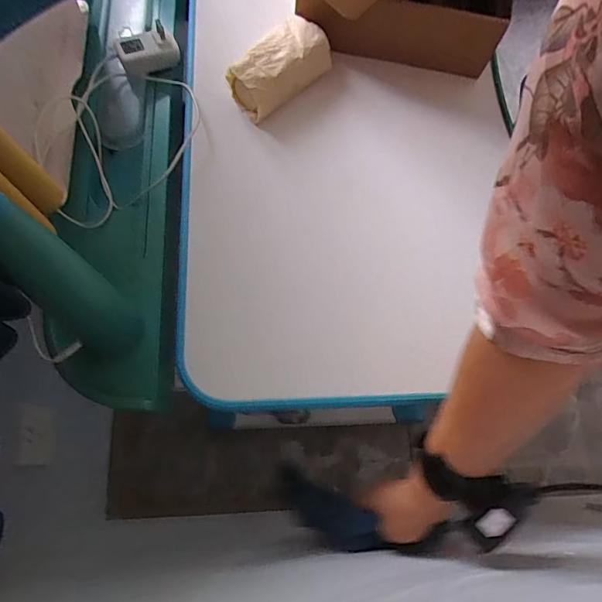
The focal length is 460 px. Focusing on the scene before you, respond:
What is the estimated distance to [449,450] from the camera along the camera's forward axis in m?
0.39

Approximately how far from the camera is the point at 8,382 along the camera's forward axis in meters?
0.66

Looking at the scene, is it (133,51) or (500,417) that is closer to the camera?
(500,417)

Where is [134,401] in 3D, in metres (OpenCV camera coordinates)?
(-0.165, 0.099, 0.451)

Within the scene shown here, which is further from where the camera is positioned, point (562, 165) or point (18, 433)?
point (18, 433)

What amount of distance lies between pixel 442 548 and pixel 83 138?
60.3 centimetres

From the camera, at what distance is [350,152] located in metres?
0.62

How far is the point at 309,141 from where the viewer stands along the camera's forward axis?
0.59 metres

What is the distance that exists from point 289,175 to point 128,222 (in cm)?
20.9

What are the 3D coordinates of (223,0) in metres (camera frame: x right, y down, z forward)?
(-0.088, -0.342, 0.517)

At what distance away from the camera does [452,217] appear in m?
0.72

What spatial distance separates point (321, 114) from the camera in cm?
58.2

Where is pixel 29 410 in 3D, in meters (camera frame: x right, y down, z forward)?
(-0.406, 0.163, 0.680)

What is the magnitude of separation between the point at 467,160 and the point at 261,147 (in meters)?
0.33

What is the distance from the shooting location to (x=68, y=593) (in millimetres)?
372

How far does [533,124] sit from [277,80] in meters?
0.38

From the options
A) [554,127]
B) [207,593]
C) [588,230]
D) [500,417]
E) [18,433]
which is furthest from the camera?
[18,433]

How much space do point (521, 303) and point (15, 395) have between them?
2.261 ft

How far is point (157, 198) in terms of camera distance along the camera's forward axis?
0.53m

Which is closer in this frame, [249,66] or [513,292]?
[513,292]

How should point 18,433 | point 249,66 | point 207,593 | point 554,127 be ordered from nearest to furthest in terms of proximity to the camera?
1. point 554,127
2. point 207,593
3. point 249,66
4. point 18,433

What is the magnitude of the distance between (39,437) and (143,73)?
1.773 ft

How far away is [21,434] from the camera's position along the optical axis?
2.195 feet
